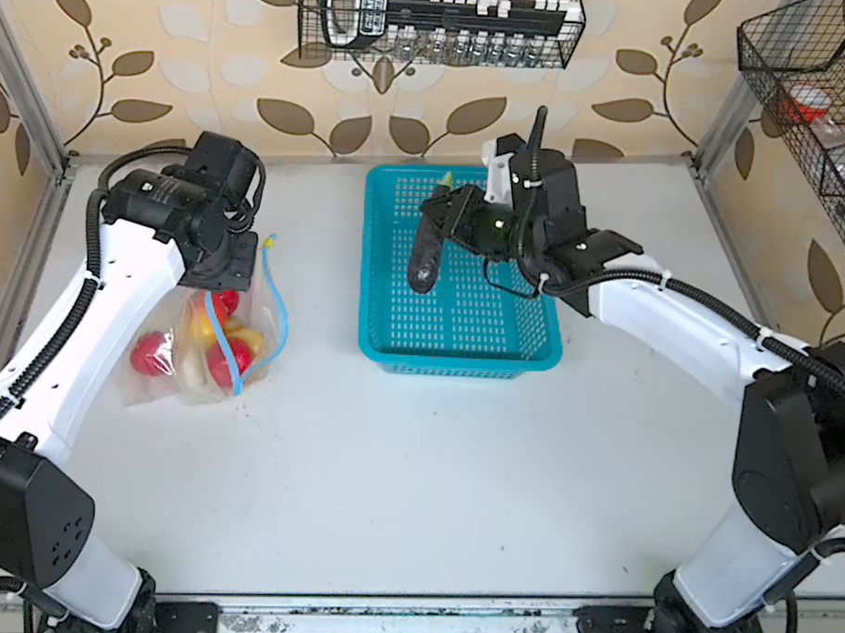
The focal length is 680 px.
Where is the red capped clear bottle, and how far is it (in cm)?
(806, 104), 82.1 cm
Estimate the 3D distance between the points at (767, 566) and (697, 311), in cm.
20.5
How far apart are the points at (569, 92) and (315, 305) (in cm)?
56.1
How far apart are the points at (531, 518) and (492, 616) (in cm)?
12.3
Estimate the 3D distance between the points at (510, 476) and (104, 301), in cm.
62.0
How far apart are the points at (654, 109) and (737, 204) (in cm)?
23.1
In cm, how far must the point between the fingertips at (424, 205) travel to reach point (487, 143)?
11.4
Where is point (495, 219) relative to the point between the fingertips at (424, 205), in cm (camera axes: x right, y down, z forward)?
6.3, 2.0, -11.9
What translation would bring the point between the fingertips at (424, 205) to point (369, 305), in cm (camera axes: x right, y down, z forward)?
-7.0, 13.3, 3.2
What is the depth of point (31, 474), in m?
0.410
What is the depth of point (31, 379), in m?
0.451
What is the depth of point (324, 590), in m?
0.790
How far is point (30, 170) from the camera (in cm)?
118.4
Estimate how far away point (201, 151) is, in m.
0.621
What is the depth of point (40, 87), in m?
1.151
